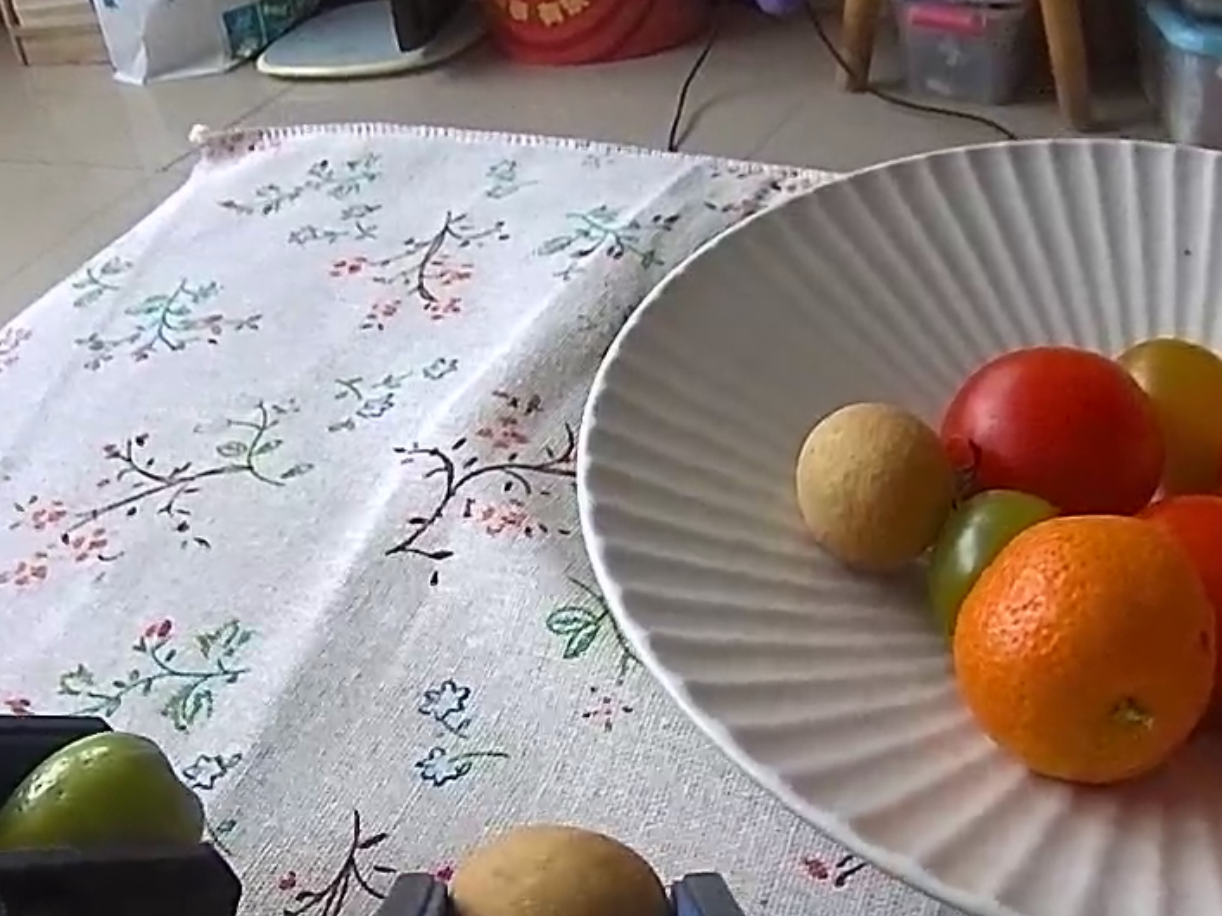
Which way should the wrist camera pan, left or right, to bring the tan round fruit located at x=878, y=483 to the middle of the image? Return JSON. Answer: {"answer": "right"}
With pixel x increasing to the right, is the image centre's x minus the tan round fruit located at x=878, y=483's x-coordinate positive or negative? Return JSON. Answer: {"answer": "negative"}
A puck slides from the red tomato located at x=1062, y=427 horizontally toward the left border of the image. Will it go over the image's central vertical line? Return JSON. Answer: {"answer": "yes"}
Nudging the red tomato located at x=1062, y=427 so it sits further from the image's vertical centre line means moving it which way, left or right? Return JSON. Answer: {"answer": "right"}
